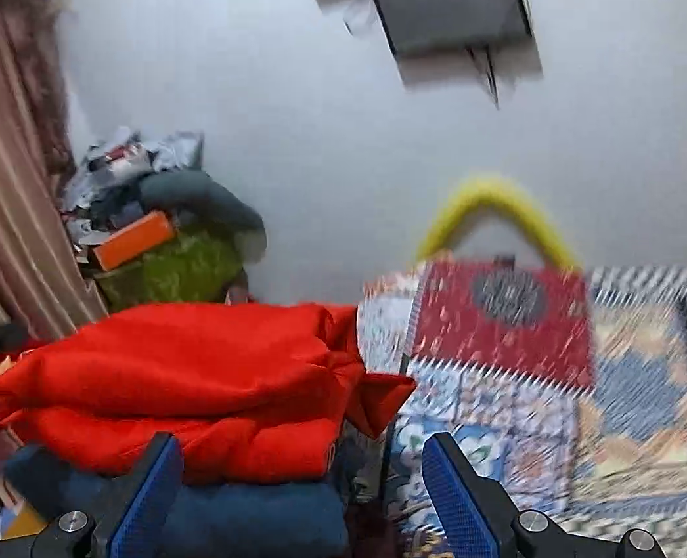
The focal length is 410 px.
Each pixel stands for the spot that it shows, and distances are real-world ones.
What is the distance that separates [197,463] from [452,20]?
1.096m

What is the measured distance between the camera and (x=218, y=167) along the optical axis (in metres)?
1.483

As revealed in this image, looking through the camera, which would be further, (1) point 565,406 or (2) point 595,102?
(2) point 595,102

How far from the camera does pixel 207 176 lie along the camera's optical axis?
1373 mm

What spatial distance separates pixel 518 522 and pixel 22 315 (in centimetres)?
170.4

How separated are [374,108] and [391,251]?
0.490 m

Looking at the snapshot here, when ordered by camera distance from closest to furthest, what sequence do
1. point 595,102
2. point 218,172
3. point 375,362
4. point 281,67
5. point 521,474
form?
point 521,474, point 375,362, point 595,102, point 281,67, point 218,172

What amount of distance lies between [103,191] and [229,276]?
61.2cm

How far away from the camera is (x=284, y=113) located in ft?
4.165

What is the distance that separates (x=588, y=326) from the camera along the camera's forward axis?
0.455 metres

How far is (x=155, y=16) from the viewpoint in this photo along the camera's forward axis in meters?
1.186

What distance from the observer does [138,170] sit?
4.222 feet

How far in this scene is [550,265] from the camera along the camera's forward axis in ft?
3.852

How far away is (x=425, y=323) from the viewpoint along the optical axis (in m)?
0.469

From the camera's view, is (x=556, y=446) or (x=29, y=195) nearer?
(x=556, y=446)

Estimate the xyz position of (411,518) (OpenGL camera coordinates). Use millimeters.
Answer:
(72, -230, -342)

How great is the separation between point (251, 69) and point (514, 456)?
1323 millimetres

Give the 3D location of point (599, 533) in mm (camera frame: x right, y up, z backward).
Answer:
(245, -216, -260)

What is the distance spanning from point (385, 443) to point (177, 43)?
1.503 m

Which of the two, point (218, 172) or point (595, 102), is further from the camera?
point (218, 172)

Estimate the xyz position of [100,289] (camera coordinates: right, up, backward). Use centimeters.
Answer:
(-96.0, -1.3, -140.8)

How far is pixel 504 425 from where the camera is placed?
0.379m

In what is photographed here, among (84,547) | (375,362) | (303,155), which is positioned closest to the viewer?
(84,547)
